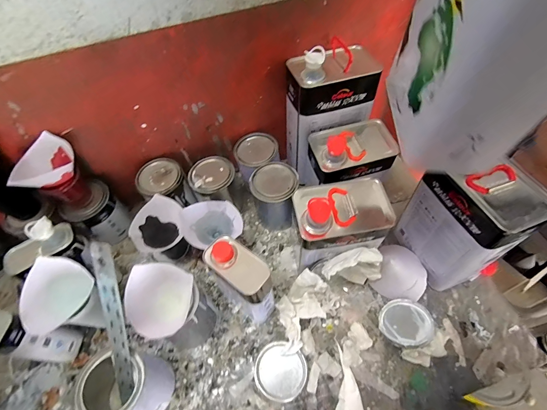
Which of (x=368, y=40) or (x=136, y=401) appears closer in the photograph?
(x=136, y=401)

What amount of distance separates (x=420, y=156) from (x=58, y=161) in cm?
64.3

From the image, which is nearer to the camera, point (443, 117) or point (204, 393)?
point (443, 117)

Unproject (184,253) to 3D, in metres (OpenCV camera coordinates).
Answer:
(-0.209, 0.114, 0.681)

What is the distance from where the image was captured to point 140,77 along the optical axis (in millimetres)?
535

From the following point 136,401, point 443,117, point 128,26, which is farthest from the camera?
point 128,26

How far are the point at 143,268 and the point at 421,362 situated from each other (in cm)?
52.7

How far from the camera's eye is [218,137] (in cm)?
70.5

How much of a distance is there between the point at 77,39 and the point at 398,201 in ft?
2.39

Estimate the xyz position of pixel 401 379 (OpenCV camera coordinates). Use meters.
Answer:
(0.232, 0.317, 0.525)

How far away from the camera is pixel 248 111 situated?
0.67 meters

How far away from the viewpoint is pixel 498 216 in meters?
0.41

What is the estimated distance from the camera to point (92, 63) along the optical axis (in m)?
0.49

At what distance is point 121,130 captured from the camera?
1.973 ft

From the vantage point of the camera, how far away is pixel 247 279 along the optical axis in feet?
1.52

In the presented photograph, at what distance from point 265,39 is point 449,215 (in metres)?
0.46

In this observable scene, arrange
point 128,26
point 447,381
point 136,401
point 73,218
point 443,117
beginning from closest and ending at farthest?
point 443,117, point 136,401, point 128,26, point 447,381, point 73,218

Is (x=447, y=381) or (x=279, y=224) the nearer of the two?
(x=447, y=381)

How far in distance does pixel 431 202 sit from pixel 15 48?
2.372 ft

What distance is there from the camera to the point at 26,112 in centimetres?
52.3

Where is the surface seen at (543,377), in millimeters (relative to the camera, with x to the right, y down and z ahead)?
(1055, 674, 1129)

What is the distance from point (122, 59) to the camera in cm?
50.3

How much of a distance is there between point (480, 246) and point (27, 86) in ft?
2.58
